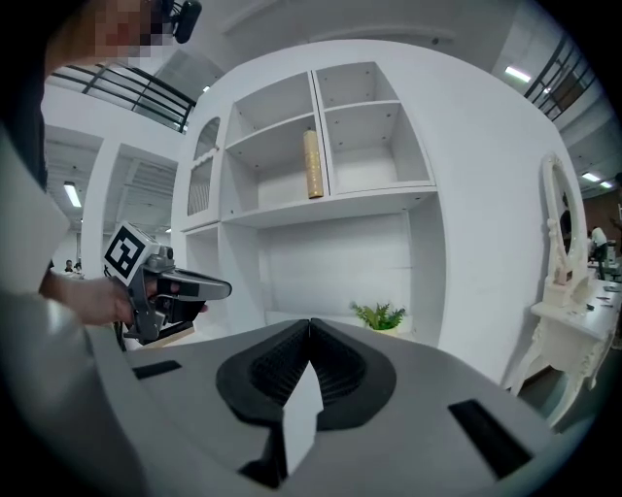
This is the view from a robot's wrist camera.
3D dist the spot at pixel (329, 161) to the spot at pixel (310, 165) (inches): 2.2
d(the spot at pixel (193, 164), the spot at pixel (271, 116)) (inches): 19.3
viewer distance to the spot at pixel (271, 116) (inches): 25.5
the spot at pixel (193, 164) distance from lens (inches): 22.0
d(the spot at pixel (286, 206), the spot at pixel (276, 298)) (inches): 20.1
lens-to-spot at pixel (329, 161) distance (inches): 15.0
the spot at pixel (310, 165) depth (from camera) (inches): 15.3
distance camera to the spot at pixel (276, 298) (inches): 28.9
